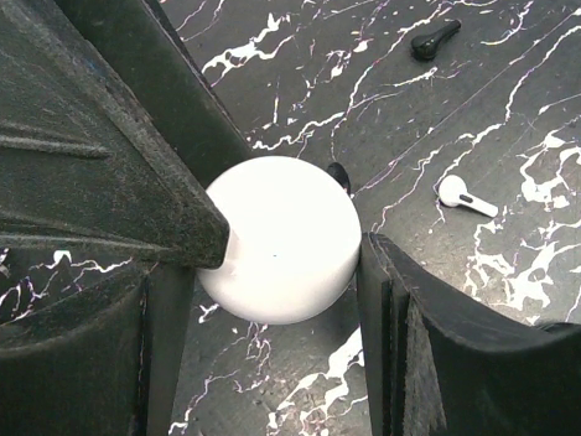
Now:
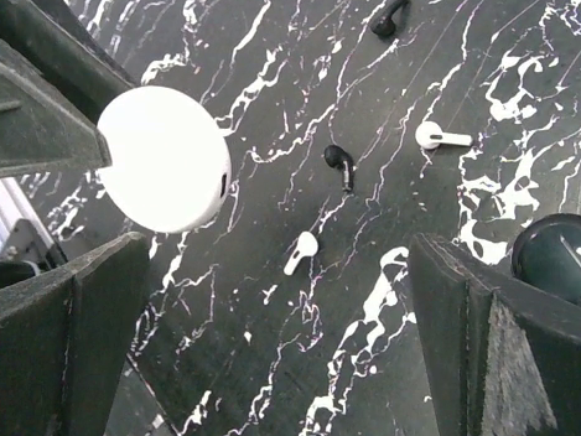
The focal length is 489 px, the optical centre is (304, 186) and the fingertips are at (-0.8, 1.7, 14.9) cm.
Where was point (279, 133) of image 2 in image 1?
[264, 120]
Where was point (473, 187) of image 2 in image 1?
[485, 263]
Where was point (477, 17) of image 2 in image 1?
[530, 81]
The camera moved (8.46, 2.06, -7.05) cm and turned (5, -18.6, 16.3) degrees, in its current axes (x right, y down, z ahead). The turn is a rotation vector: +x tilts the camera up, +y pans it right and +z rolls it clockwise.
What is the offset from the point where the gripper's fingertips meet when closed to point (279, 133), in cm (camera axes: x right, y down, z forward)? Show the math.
In image 1: (264, 120)
Lens distortion: small
Corrected for the turn = (264, 120) rotated by (-5, 18.6, -16.3) degrees = (411, 153)
Disparity in x = 411 − 279 = 132 px
Pixels from centre = 411 − 304 = 107 px
Depth = (focal length × move right − pixels from centre × move ahead) / disparity = (489 × 8.46 − 107 × (-7.05)) / 132 = (4136.94 − (-754.35)) / 132 = 4891.29 / 132 = 37.1 cm
Right of the camera = (x − centre x) × depth / focal length = (279 − 304) × 37.1 / 489 = -1.9 cm
Down from the camera = (y − centre y) × depth / focal length = (133 − 186) × 37.1 / 489 = -4.0 cm
From the fingertips = (right, down, depth) − fingertips = (-1.9, -4.0, 37.1) − (-0.8, 1.7, 14.9) = (-1.1, -5.7, 22.2) cm
Between the fingers? no
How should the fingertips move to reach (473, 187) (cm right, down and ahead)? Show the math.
In image 1: (485, 263)
Lens distortion: small
Corrected for the turn = (485, 263) rotated by (-5, 18.6, -16.3) degrees = (728, 236)
Disparity in x = 728 − 473 = 255 px
Pixels from centre = 728 − 304 = 424 px
Depth = (focal length × move right − pixels from centre × move ahead) / disparity = (489 × 8.46 − 424 × (-7.05)) / 255 = (4136.94 − (-2989.2)) / 255 = 7126.14 / 255 = 27.9 cm
Right of the camera = (x − centre x) × depth / focal length = (473 − 304) × 27.9 / 489 = 9.6 cm
Down from the camera = (y − centre y) × depth / focal length = (187 − 186) × 27.9 / 489 = 0.1 cm
From the fingertips = (right, down, depth) − fingertips = (9.6, 0.1, 27.9) − (-0.8, 1.7, 14.9) = (10.4, -1.6, 13.0) cm
Between the fingers? no
